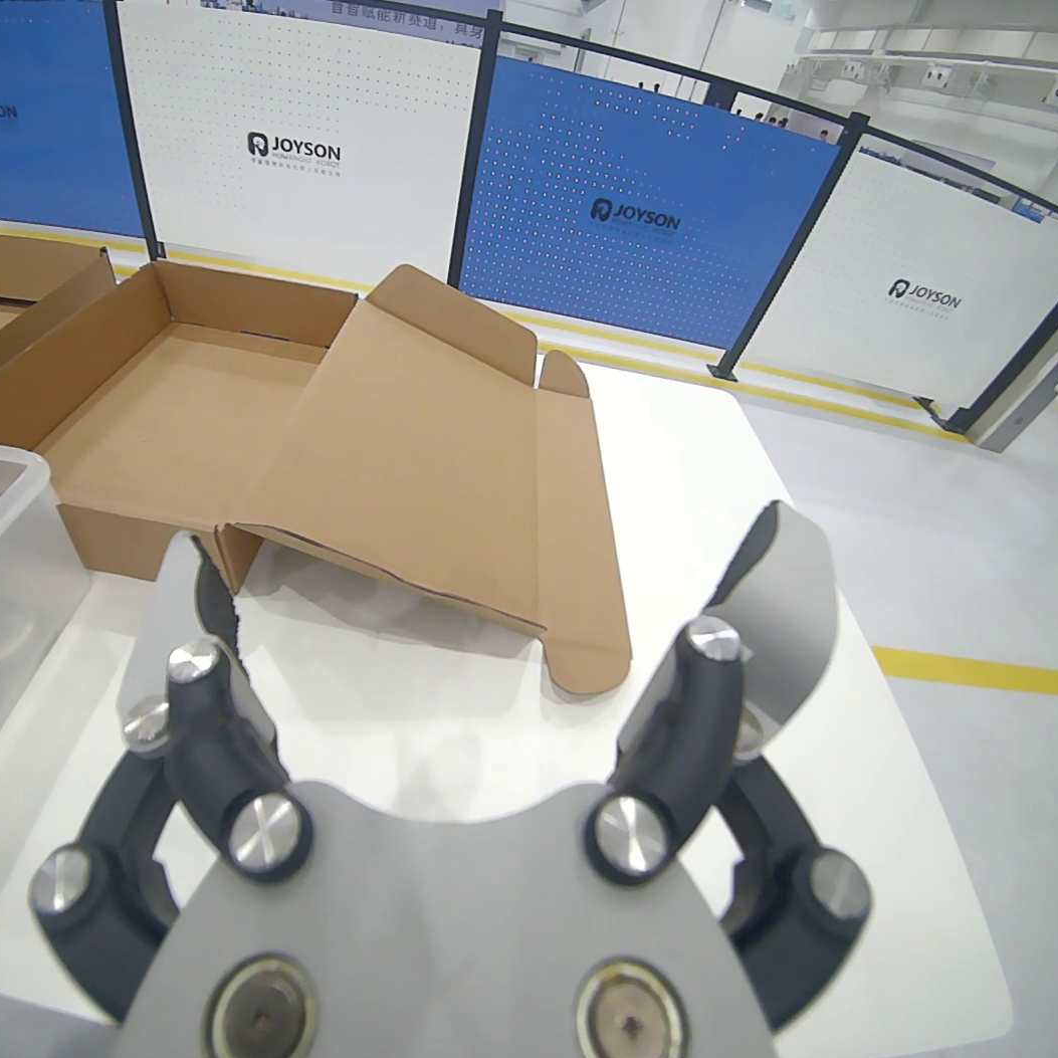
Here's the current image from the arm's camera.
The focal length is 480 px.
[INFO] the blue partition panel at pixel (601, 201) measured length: 142 centimetres
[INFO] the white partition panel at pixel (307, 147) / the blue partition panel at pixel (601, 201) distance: 129 centimetres
